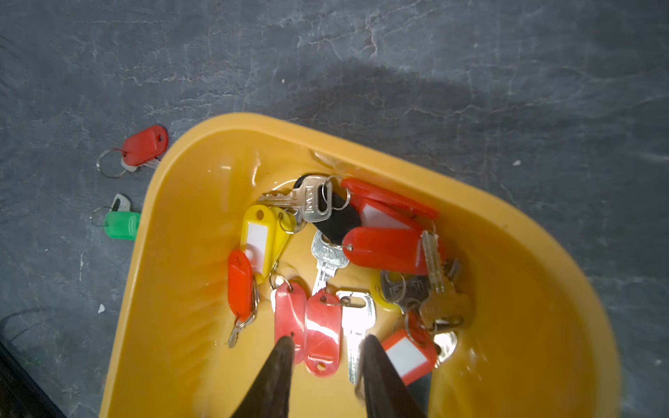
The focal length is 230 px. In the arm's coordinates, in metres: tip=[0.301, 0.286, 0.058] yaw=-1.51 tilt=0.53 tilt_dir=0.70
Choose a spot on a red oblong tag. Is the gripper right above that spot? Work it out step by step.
Red oblong tag: at (324, 315)
Where the gripper would land: (354, 297)
Error right in the image ≈ -0.017 m
Error up in the image ≈ -0.010 m
Image right, in the arm's axes = (cos(yaw), sin(yaw)) = (cos(-1.51), sin(-1.51)) = (0.061, -0.998)
Image up, in the arm's axes = (-sin(yaw), cos(yaw)) = (0.998, 0.061)
Move = error right × image right + error up × image up = -0.017 × (0.061, -0.998) + (-0.010) × (0.998, 0.061) = (-0.011, 0.016) m
Goal = tip + move = (0.301, 0.286) + (-0.011, 0.016) = (0.290, 0.302) m
Length of the move = √((-0.011)² + 0.016²) = 0.019 m
Lined up (within 0.02 m)? 0.019 < 0.02, so yes
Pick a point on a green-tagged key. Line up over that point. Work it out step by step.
Green-tagged key: at (122, 222)
Where the gripper would land: (354, 297)
Error right in the image ≈ -0.200 m
Error up in the image ≈ 0.032 m
Image right, in the arm's axes = (cos(yaw), sin(yaw)) = (cos(-1.51), sin(-1.51)) = (0.061, -0.998)
Image up, in the arm's axes = (-sin(yaw), cos(yaw)) = (0.998, 0.061)
Move = error right × image right + error up × image up = -0.200 × (0.061, -0.998) + 0.032 × (0.998, 0.061) = (0.020, 0.202) m
Goal = tip + move = (0.301, 0.286) + (0.020, 0.202) = (0.321, 0.488) m
Length of the move = √(0.020² + 0.202²) = 0.203 m
Lined up already (within 0.02 m)? 0.203 ≥ 0.02, so no
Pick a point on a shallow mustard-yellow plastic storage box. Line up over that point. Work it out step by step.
Shallow mustard-yellow plastic storage box: at (533, 363)
Where the gripper would land: (354, 297)
Error right in the image ≈ 0.069 m
Error up in the image ≈ 0.005 m (as if seen from straight overhead; perspective puts the point's pixel below the landing spot)
Image right, in the arm's axes = (cos(yaw), sin(yaw)) = (cos(-1.51), sin(-1.51)) = (0.061, -0.998)
Image up, in the arm's axes = (-sin(yaw), cos(yaw)) = (0.998, 0.061)
Move = error right × image right + error up × image up = 0.069 × (0.061, -0.998) + 0.005 × (0.998, 0.061) = (0.009, -0.069) m
Goal = tip + move = (0.301, 0.286) + (0.009, -0.069) = (0.310, 0.217) m
Length of the move = √(0.009² + (-0.069)²) = 0.070 m
Lined up already (within 0.02 m)? 0.070 ≥ 0.02, so no
